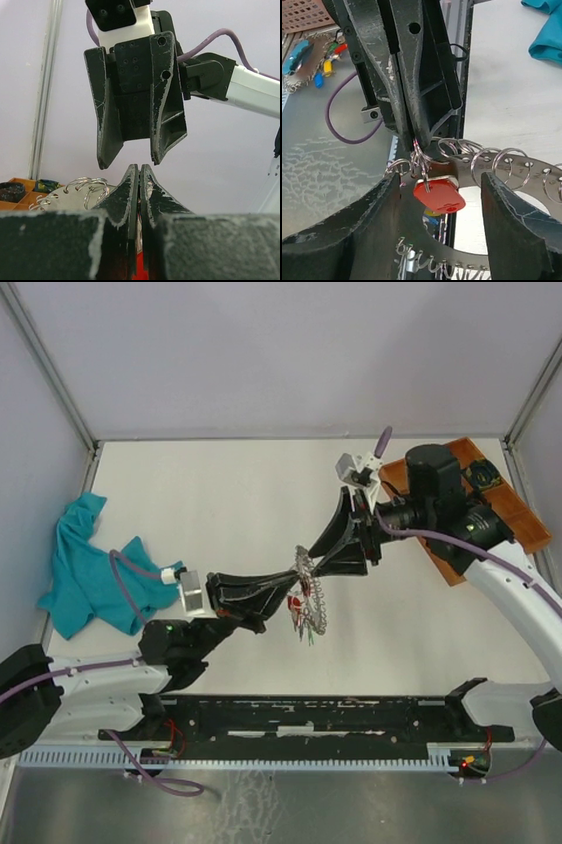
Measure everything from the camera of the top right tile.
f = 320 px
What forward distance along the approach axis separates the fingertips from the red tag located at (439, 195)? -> Roughly 0.6 centimeters ahead of the tips.
